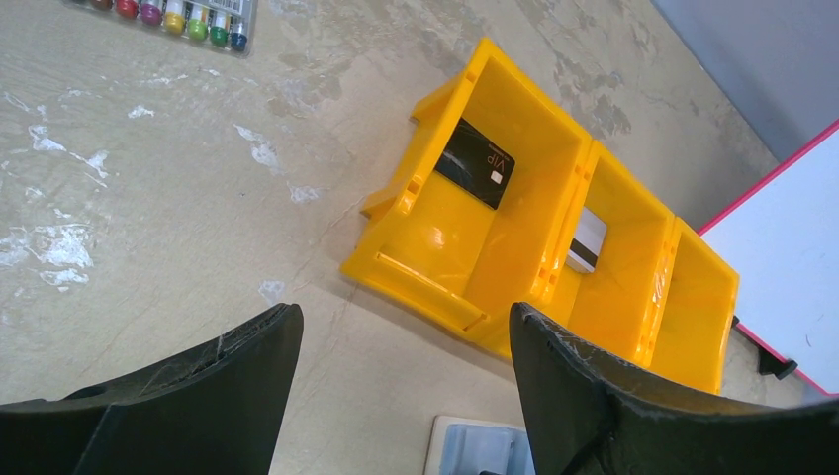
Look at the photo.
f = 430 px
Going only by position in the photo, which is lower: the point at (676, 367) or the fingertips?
The point at (676, 367) is lower in the photo.
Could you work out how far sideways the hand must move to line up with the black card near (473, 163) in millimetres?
48 millimetres right to line up with the black card near (473, 163).
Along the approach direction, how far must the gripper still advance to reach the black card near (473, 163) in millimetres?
Approximately 211 millimetres.
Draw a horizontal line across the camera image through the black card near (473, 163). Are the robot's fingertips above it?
No.
